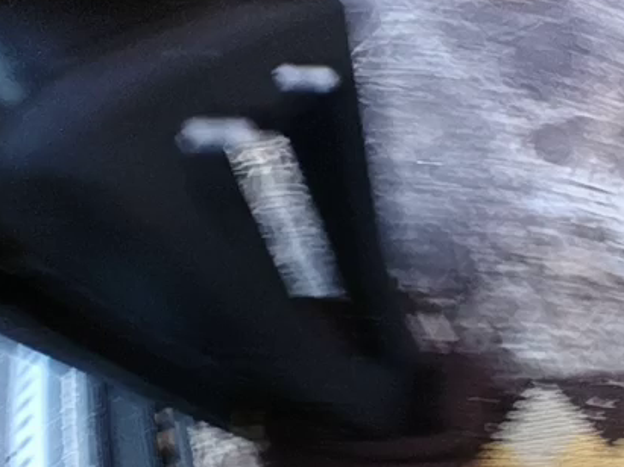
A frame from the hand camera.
The spot at pixel (40, 419) — depth?
A. 1.358 meters
B. 0.379 meters
C. 0.200 meters
D. 0.717 meters
Answer: C. 0.200 meters
The spot at pixel (504, 335) — depth?
A. 0.011 meters
B. 0.023 meters
C. 0.049 meters
D. 0.103 meters
Answer: D. 0.103 meters
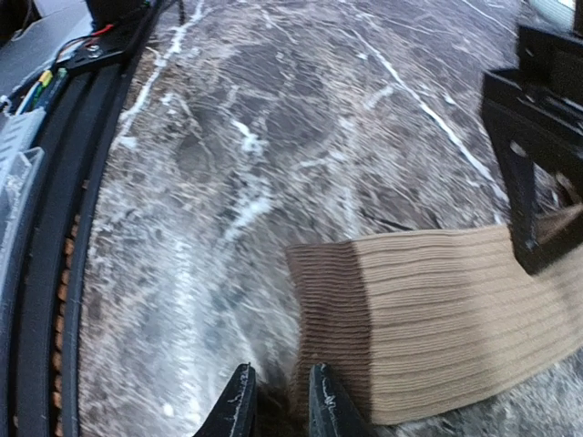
The spot at pixel (148, 412) — depth?
A. 0.202 meters
B. 0.094 meters
Answer: B. 0.094 meters
The spot at pixel (418, 177) — depth?
A. 0.021 meters
B. 0.076 meters
C. 0.145 meters
D. 0.040 meters
Answer: C. 0.145 meters
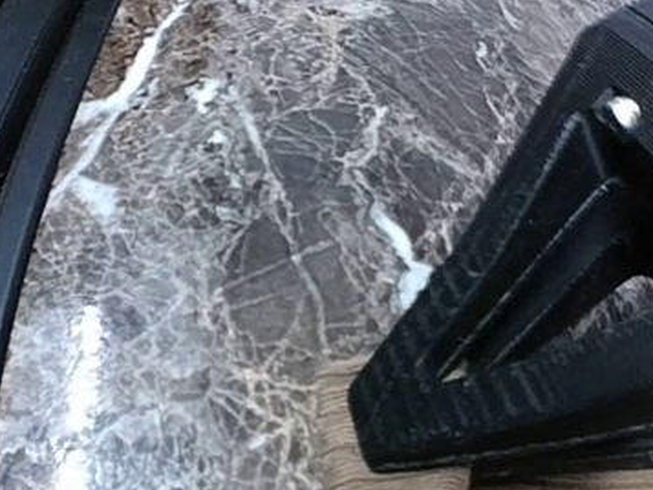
The spot at pixel (547, 242) — depth?
A. 0.090 meters
B. 0.186 meters
Answer: A. 0.090 meters
The spot at pixel (123, 309) — depth?
A. 0.122 meters
B. 0.087 meters
Answer: A. 0.122 meters
